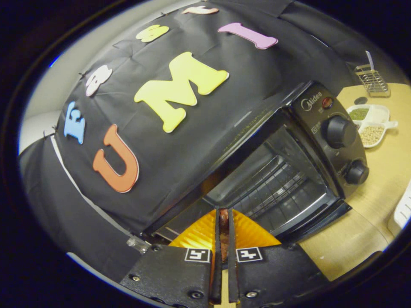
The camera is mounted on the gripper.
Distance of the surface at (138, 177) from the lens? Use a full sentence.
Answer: By my estimate, the surface at (138, 177) is 570 millimeters from the camera.
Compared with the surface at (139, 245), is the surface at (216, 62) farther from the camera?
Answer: yes
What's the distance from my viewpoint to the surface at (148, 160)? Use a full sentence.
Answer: The scene depth at the surface at (148, 160) is 556 millimeters.
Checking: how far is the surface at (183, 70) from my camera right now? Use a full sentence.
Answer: The surface at (183, 70) has a depth from the camera of 496 millimeters.
